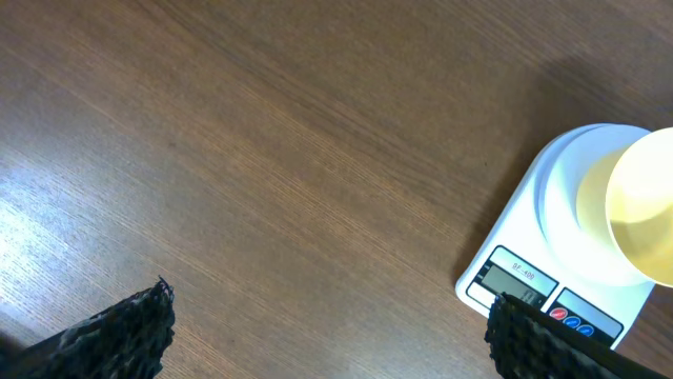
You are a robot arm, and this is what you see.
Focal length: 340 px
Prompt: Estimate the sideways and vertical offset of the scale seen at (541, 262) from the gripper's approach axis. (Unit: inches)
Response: You'd move 7.3 in right and 4.8 in down.

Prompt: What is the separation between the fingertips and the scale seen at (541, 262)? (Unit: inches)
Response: 11.2 in, roughly.

